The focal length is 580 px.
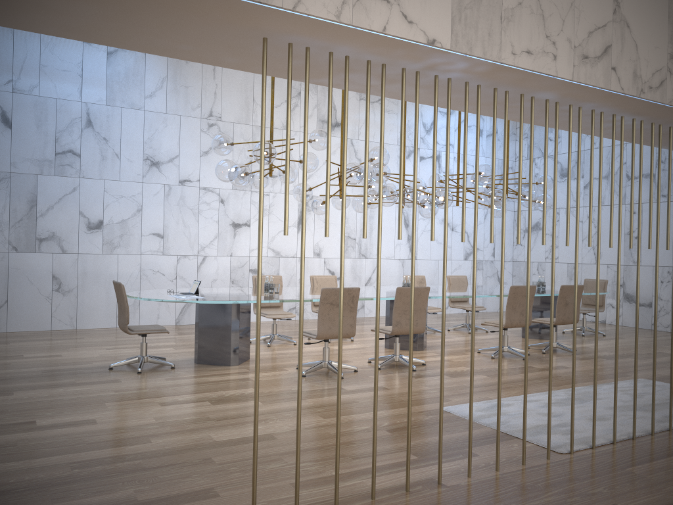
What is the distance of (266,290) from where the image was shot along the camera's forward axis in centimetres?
747

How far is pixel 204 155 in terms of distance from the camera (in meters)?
10.6

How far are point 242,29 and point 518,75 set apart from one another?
1717mm

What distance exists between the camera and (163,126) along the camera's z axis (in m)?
10.3

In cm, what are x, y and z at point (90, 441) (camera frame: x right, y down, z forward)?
(-175, 134, 414)

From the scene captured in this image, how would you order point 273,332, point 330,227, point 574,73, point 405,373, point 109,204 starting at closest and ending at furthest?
point 574,73
point 405,373
point 273,332
point 109,204
point 330,227

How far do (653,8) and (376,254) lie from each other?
8.76 m

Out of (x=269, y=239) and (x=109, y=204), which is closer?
(x=109, y=204)

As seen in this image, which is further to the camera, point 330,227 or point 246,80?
point 330,227

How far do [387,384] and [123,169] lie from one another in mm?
6308

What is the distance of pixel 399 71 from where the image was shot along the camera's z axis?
3562 millimetres

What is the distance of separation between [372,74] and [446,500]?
257 cm

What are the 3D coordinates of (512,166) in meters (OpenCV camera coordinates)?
(4.38, -2.15, 14.53)

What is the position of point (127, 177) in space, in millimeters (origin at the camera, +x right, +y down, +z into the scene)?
(-3584, -1288, 9978)

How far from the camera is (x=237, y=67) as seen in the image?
356 cm

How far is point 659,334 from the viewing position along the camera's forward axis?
425 inches

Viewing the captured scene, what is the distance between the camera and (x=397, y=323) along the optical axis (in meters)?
6.89

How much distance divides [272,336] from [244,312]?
1.57 meters

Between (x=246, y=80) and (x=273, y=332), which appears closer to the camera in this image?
(x=273, y=332)

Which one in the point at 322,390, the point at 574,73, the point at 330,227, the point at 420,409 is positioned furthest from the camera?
the point at 330,227

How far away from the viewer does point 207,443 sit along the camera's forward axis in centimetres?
416

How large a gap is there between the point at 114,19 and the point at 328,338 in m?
4.28

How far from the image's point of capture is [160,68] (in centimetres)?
1023
